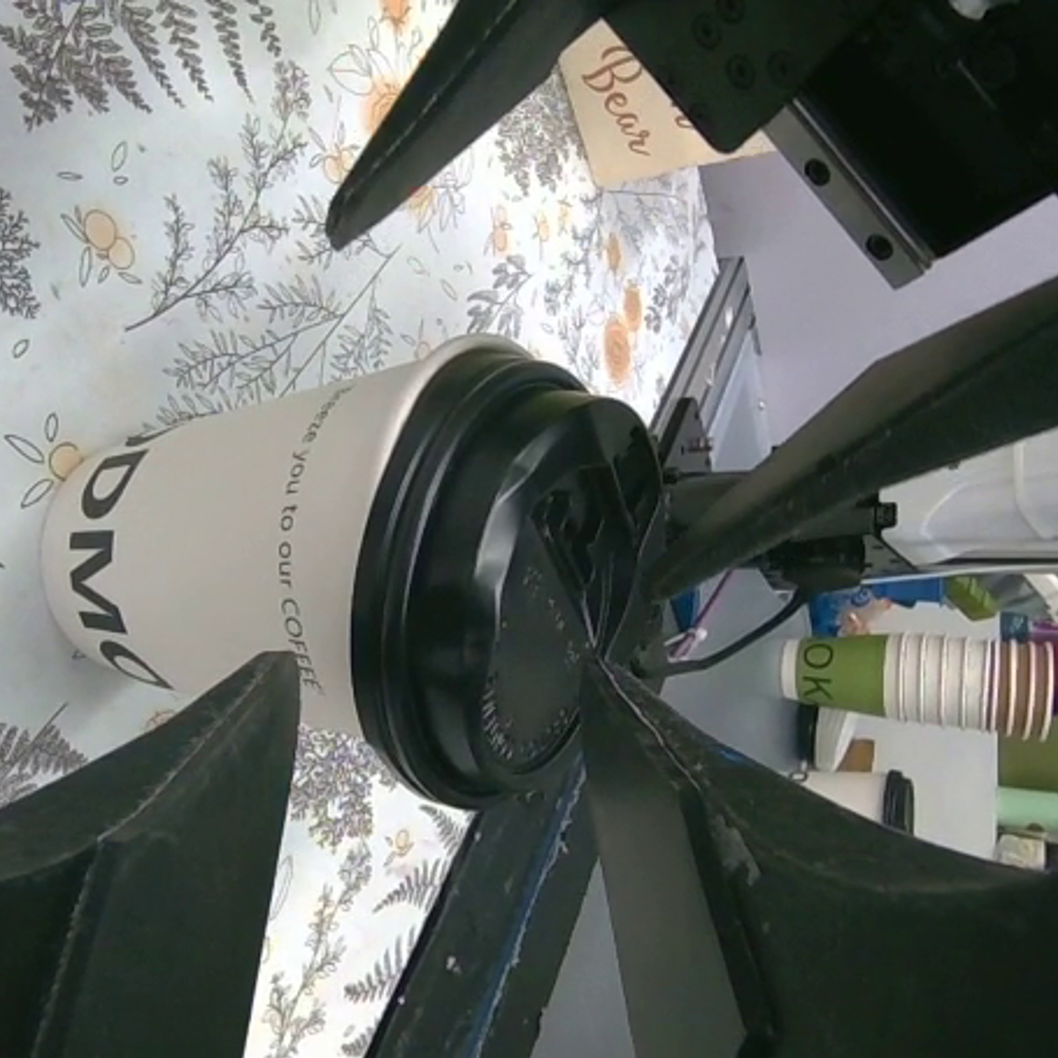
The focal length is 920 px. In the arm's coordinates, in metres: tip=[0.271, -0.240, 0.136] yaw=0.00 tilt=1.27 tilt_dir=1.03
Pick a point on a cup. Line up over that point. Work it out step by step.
Cup: at (363, 524)
Where the gripper would land: (437, 676)
Error right in the picture ≈ -0.008 m
Error up in the picture ≈ 0.025 m
Picture right, in the arm's axes = (cos(yaw), sin(yaw)) = (cos(0.00), sin(0.00)) = (1.000, 0.000)
Picture up, in the arm's axes = (-sin(yaw), cos(yaw)) = (0.000, 1.000)
Move = error right × picture right + error up × picture up = -0.008 × (1.000, 0.000) + 0.025 × (0.000, 1.000) = (-0.008, 0.025) m
New position = tip + move = (0.271, -0.240) + (-0.008, 0.025) = (0.263, -0.215) m
Distance to move = √((-0.008)² + 0.025²) = 0.026 m
Lined up to begin with (within 0.02 m)? 0.026 ≥ 0.02, so no
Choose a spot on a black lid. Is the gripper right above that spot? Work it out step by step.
Black lid: at (515, 522)
Where the gripper would land: (437, 676)
Error right in the picture ≈ 0.009 m
Error up in the picture ≈ 0.026 m
Picture right, in the arm's axes = (cos(yaw), sin(yaw)) = (cos(0.00), sin(0.00)) = (1.000, 0.000)
Picture up, in the arm's axes = (-sin(yaw), cos(yaw)) = (0.000, 1.000)
Move = error right × picture right + error up × picture up = 0.009 × (1.000, 0.000) + 0.026 × (0.000, 1.000) = (0.009, 0.026) m
New position = tip + move = (0.271, -0.240) + (0.009, 0.026) = (0.280, -0.214) m
Distance to move = √(0.009² + 0.026²) = 0.028 m
Lined up (within 0.02 m)? 0.028 ≥ 0.02, so no
